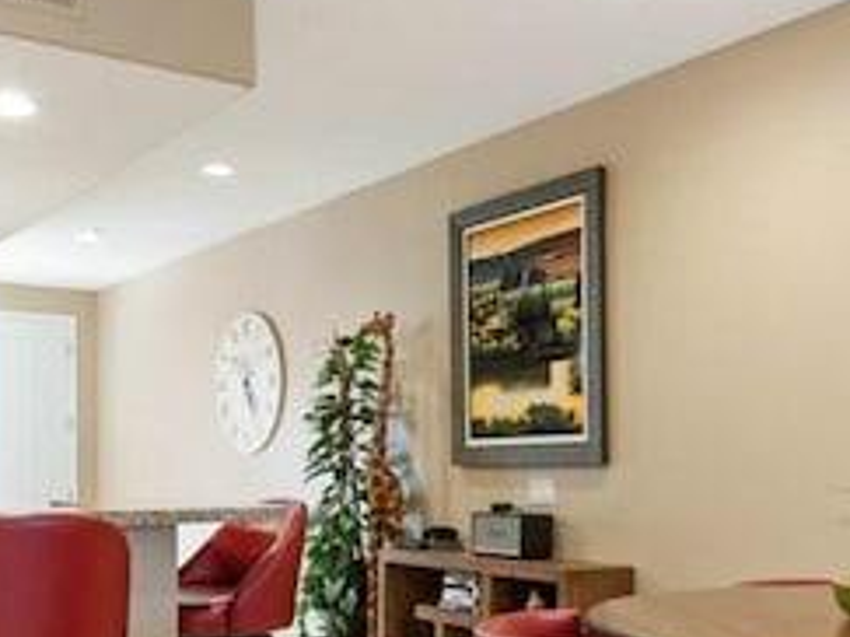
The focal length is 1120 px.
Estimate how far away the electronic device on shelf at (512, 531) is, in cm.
454.9
